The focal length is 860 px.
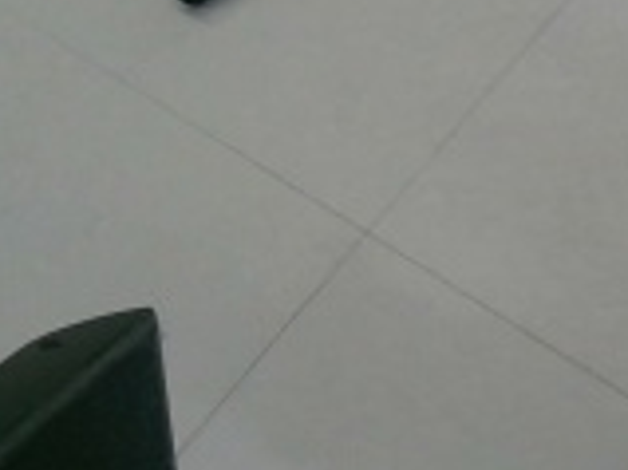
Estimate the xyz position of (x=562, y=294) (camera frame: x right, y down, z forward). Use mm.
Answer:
(48, 11, 160)

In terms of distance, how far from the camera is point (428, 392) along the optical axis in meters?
0.158

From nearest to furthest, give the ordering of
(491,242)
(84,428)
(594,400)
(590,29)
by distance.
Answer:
(84,428) < (594,400) < (491,242) < (590,29)

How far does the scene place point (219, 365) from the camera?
0.568ft

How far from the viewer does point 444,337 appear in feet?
0.534

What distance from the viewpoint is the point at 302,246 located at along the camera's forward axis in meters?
0.182

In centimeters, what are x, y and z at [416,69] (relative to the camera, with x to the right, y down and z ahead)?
(2.4, -3.8, 19.7)

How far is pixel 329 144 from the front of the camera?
19.3 cm

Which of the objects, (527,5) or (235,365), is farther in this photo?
(527,5)

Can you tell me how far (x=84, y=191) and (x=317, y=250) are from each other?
0.186 feet

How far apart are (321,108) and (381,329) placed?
0.188ft

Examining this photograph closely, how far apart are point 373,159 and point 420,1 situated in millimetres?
46

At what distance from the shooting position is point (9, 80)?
0.747 feet

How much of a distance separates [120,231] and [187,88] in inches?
1.51

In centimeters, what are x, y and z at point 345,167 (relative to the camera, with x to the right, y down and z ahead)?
(0.8, -1.4, 18.9)

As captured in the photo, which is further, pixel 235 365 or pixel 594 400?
pixel 235 365

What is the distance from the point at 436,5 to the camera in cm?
20.5

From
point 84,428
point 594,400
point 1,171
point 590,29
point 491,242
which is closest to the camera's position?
point 84,428

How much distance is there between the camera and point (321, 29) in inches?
8.29

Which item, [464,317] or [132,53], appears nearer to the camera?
[464,317]

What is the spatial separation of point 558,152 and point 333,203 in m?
0.049

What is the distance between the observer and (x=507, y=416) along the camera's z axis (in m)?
0.152

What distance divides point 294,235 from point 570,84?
68mm
